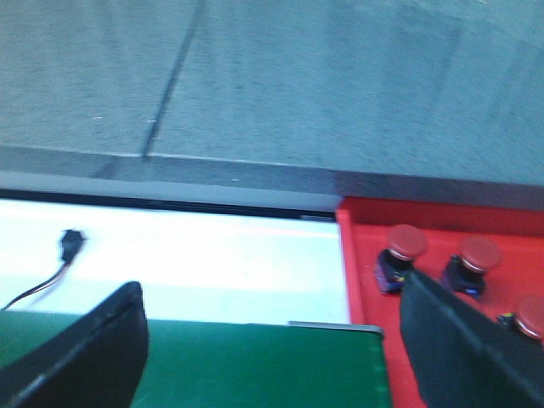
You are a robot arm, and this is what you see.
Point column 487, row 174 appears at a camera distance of 44.7 centimetres.
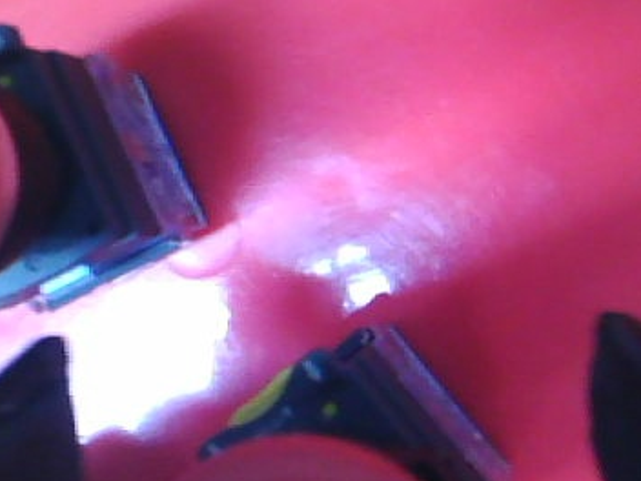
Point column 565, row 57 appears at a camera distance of 15.2 centimetres.
